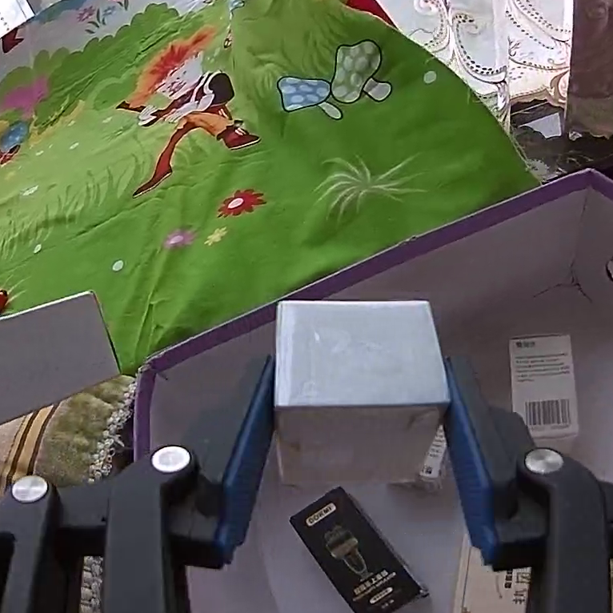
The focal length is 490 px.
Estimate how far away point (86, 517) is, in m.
0.063
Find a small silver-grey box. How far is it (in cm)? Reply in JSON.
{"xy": [358, 373], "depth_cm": 11.0}
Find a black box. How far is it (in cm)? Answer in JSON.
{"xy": [358, 557], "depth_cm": 21.6}
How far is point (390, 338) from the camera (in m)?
0.120
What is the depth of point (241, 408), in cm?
9.6
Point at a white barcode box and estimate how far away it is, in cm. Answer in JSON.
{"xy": [546, 385], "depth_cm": 27.3}
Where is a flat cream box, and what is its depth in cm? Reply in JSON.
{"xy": [502, 589], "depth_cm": 19.5}
